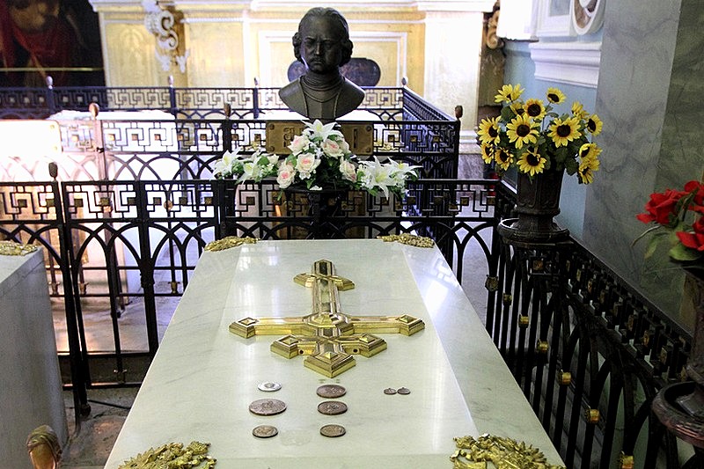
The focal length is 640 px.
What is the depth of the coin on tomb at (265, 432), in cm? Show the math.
Edge pixels: (251, 432), (278, 432)
True span ~ 6.1 cm
Span in pixels = 278 - 251 = 27 px
Depth = focal length * true span / span in pixels = 640 * 6.1 / 27 = 144.6 cm
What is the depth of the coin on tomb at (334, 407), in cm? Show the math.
Edge pixels: (317, 408), (348, 408)
True span ~ 7.6 cm
Span in pixels = 348 - 317 = 31 px
Depth = focal length * true span / span in pixels = 640 * 7.6 / 31 = 156.9 cm
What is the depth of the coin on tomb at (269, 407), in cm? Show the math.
Edge pixels: (248, 407), (286, 407)
True span ~ 9.4 cm
Span in pixels = 286 - 248 = 38 px
Depth = focal length * true span / span in pixels = 640 * 9.4 / 38 = 158.3 cm
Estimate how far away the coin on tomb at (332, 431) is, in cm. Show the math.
Edge pixels: (319, 431), (346, 431)
True span ~ 6.2 cm
Span in pixels = 346 - 319 = 27 px
Depth = focal length * true span / span in pixels = 640 * 6.2 / 27 = 147.0 cm
